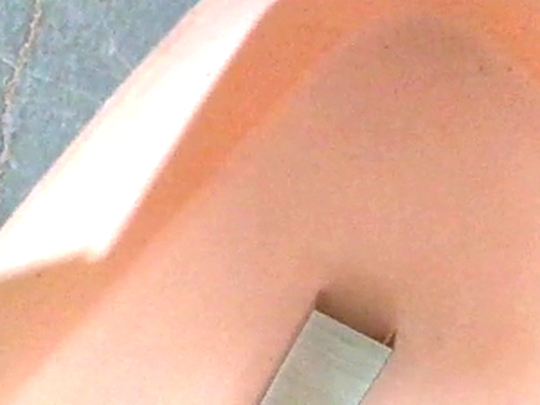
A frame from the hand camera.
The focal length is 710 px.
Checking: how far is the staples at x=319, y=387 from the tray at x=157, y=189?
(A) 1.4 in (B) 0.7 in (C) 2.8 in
(A)

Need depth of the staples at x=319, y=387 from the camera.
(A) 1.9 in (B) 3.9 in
(B)

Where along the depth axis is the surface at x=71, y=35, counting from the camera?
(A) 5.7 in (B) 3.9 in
(B)

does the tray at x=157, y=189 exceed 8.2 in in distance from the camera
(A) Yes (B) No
(B)

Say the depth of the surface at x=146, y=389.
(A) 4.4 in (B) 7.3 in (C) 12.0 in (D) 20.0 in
(A)

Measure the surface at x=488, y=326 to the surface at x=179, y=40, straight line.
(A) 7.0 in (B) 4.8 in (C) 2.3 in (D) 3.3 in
(C)

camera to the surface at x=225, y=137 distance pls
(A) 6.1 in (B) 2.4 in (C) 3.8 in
(C)

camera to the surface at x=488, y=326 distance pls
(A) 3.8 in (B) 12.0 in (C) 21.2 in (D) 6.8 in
(A)

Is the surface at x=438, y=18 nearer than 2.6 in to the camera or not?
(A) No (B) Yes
(A)

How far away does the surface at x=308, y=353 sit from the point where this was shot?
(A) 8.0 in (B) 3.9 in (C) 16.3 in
(B)

